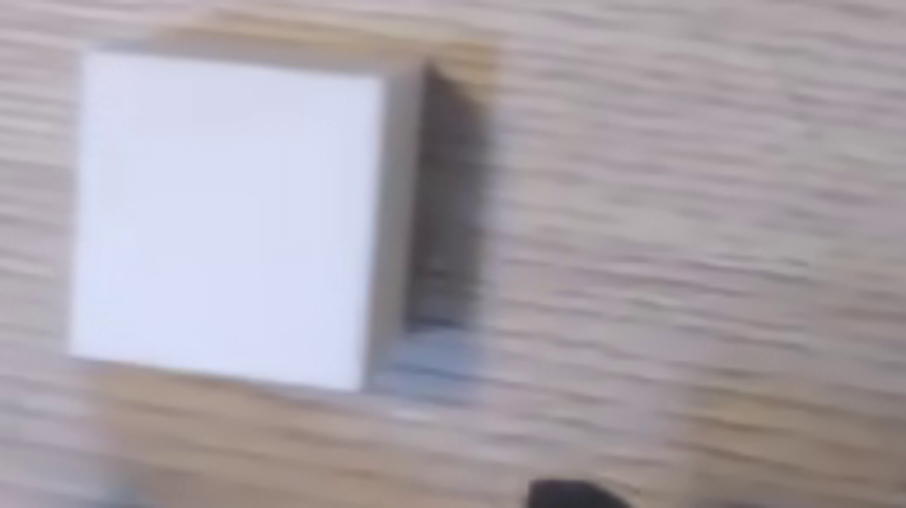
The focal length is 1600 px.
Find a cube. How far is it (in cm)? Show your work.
Location: (246, 173)
Opposite edges: (78, 200), (406, 226)
Apparent size = √((406 - 78)² + (226 - 200)²) = 329 px
Real size ≈ 2.8 cm
Depth = focal length × real size / apparent size = 1600 × 2.8 / 329 = 13.6 cm
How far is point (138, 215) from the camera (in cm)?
13.5
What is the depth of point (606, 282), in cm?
14.5
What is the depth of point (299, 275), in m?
0.13
